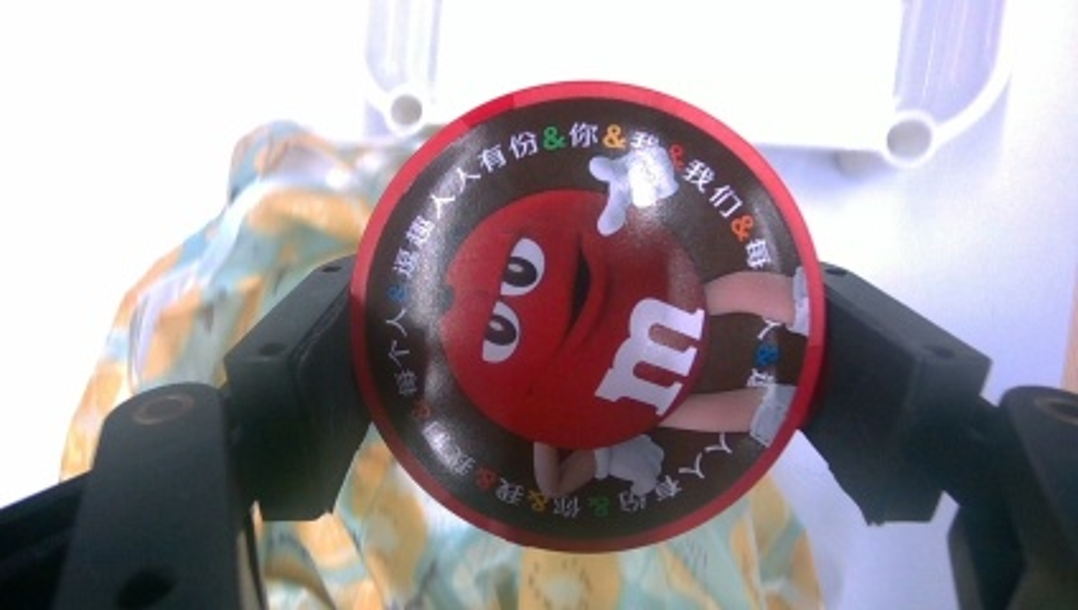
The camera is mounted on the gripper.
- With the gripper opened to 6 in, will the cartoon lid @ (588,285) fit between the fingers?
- yes
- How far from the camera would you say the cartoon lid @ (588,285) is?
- The range from the camera to the cartoon lid @ (588,285) is 8.0 cm.
